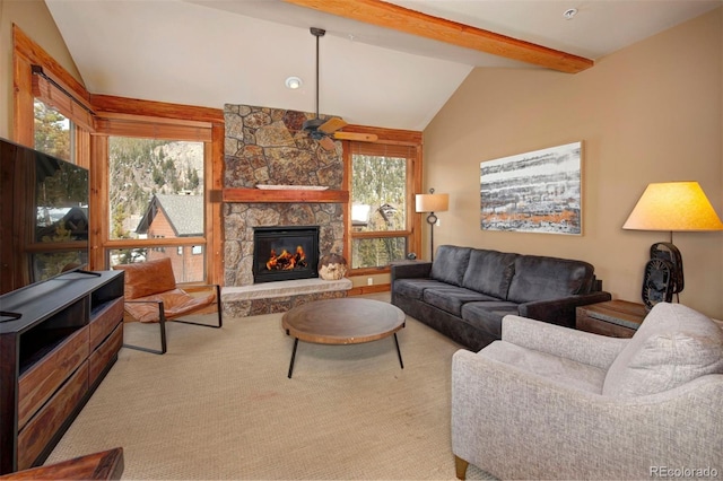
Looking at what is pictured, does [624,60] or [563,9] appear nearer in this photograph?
[563,9]

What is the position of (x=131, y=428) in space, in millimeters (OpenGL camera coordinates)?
(-1383, -1132, -2029)

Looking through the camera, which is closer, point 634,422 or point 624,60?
point 634,422

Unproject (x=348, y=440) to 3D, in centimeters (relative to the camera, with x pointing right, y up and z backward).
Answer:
(-7, -114, -192)

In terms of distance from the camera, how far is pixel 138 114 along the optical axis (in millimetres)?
4000

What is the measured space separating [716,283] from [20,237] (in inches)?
179

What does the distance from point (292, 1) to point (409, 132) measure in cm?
354

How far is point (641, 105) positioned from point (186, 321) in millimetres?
5051

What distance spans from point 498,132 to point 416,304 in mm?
2352

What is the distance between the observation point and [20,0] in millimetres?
2537

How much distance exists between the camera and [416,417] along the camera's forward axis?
7.02ft

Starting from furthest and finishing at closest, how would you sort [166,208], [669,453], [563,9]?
[166,208], [563,9], [669,453]

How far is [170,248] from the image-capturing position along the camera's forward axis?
4305mm

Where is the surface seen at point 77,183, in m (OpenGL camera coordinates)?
(-2.24, 0.45, -2.66)

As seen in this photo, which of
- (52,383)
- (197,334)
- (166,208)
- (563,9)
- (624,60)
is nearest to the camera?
(52,383)

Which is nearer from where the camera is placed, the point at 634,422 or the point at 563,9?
the point at 634,422

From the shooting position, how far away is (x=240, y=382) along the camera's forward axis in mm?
2605

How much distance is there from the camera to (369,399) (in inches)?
92.8

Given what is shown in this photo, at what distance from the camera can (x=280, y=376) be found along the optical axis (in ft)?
8.83

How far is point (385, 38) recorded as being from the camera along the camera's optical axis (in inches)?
140

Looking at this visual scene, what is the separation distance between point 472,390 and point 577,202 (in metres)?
2.63

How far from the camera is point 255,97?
436 centimetres

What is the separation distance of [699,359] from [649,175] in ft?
7.48
